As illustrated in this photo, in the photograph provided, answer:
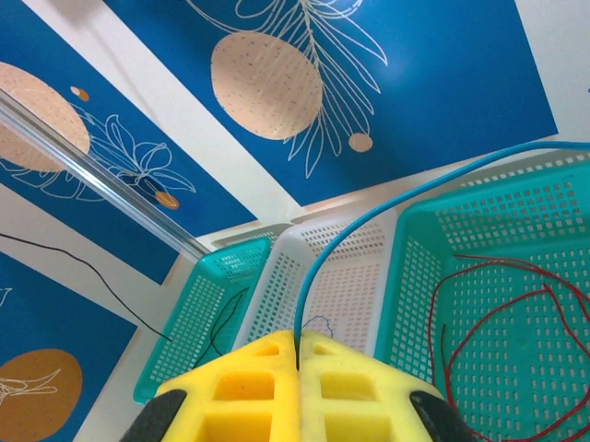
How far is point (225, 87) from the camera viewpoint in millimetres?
533

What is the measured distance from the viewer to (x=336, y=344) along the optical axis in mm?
82

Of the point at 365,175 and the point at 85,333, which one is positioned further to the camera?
the point at 85,333

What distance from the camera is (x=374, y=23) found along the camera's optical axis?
39.9cm

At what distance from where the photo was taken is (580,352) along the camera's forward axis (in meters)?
0.389

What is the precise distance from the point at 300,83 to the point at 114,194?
0.558m

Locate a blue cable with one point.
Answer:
(369, 216)

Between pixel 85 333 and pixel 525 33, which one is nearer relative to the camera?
pixel 525 33

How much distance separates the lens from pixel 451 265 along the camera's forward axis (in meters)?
0.556

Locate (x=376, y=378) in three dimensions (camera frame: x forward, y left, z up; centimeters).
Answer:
(6.9, -1.6, -3.0)

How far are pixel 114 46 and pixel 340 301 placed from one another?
55.0cm

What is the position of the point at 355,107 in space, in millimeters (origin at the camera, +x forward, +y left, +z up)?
(492, -85, 155)

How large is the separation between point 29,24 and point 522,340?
2.710 ft

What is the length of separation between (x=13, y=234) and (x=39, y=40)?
36.5 centimetres

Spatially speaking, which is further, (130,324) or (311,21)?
(130,324)

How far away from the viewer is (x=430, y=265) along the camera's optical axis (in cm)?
54.0

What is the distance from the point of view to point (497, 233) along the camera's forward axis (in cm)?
50.7

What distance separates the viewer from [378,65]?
0.435 metres
